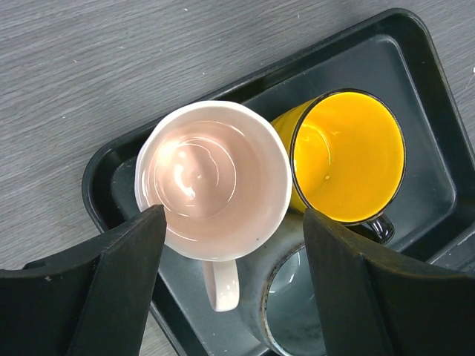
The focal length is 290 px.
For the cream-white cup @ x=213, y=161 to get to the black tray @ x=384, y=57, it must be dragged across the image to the right.
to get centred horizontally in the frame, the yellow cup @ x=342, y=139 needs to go left.
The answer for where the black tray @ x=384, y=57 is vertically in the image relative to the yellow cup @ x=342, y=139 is up.
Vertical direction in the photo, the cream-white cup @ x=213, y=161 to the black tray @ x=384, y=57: up.
